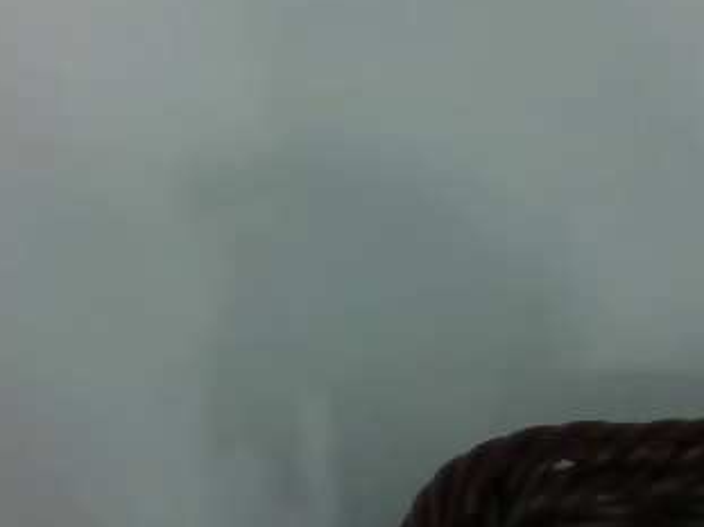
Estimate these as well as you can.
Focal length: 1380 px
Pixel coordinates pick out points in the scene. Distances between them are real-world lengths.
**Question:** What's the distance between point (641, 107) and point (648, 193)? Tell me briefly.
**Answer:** It comes to 3.1 centimeters.

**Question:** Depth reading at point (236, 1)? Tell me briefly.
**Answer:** The depth is 44.0 centimeters.

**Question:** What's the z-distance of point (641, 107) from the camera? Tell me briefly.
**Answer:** It's about 44.4 centimeters away.

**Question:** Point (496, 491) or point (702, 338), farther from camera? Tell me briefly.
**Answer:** Looks like point (702, 338).

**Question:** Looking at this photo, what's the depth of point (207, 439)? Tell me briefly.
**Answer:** 37.6 centimeters from the camera.

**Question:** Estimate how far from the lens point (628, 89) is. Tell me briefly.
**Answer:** I'd say 44.7 centimeters.

